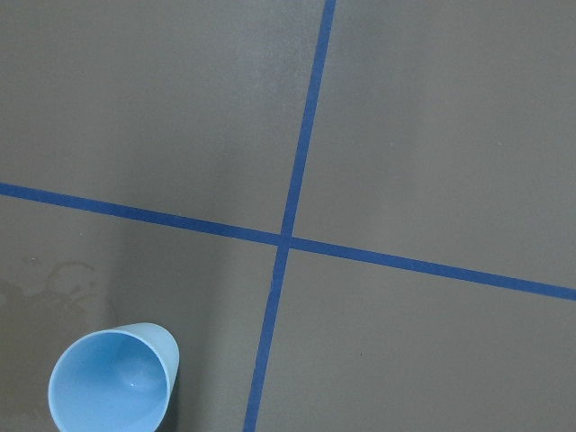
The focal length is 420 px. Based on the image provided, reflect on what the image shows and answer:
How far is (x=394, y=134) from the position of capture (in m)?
0.370

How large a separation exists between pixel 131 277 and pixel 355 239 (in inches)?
7.58

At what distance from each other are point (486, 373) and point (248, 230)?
242 mm

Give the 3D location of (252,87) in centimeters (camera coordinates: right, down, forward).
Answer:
(-3.1, -11.1, 36.4)

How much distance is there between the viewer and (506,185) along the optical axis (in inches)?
14.71

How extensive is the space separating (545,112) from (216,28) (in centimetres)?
30.8

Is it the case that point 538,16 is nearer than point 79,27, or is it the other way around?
point 79,27

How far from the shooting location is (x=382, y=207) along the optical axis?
0.366 m

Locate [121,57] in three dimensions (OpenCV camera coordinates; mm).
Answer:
(-145, -136, 359)

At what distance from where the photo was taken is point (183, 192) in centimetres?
35.5

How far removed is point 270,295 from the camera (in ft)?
1.165

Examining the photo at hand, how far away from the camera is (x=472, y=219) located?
0.370 meters

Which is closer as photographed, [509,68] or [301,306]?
[301,306]

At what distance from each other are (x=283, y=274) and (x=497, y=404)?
220mm

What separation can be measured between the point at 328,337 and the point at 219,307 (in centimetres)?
9.6

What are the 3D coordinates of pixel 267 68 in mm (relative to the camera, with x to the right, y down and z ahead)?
(-18, -129, 366)

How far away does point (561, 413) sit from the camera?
365mm

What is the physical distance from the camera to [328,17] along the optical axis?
0.373 meters

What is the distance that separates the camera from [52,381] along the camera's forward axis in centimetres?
26.1

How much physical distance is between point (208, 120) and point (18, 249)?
0.191 metres

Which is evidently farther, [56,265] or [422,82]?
[422,82]
